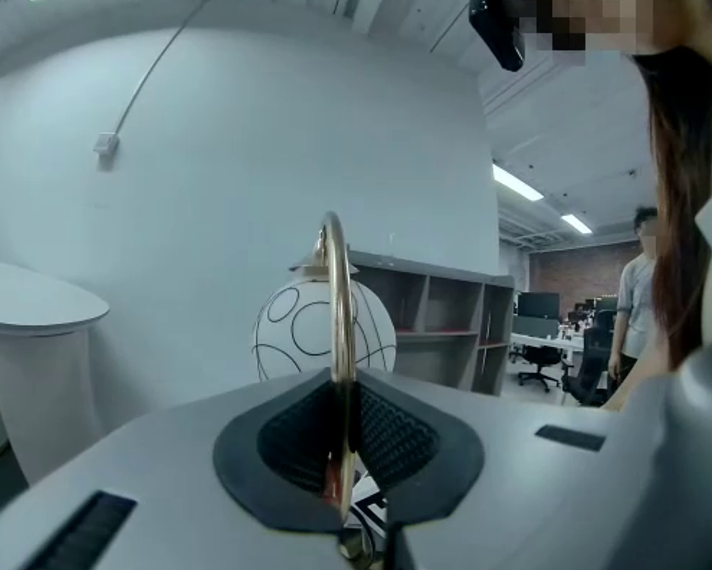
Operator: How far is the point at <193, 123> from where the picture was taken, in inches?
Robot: About 23.0 in from the camera.
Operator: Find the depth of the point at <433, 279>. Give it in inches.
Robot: It's 36.6 in away.
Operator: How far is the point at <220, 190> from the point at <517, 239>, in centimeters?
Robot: I get 556.4 cm.
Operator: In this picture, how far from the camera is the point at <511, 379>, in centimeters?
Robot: Depth: 283.0 cm.
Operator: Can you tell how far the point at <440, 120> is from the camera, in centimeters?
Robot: About 97.8 cm.
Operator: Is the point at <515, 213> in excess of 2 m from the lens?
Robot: yes
